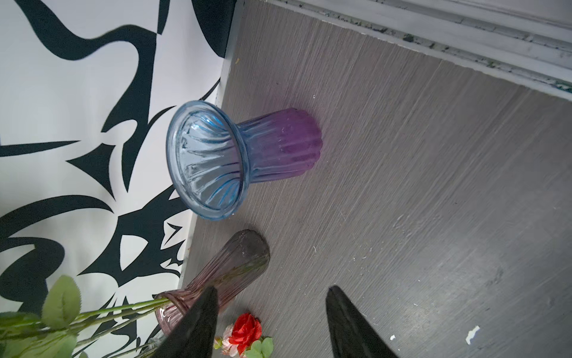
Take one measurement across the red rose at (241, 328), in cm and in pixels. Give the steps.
Physical span ~ 6.3 cm
Edges: (235, 322), (253, 341)
Apparent span = sqrt((253 - 235)**2 + (341 - 322)**2) = 26 px
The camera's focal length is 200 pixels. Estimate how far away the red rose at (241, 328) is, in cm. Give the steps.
Distance from the camera = focal length * physical span / apparent span = 200 * 6.3 / 26 = 48.5 cm
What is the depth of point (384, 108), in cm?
28.9
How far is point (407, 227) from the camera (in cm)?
30.9
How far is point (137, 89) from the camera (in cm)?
31.1
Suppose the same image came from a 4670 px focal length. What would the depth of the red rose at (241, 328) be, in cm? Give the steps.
Distance from the camera = focal length * physical span / apparent span = 4670 * 6.3 / 26 = 1131.6 cm
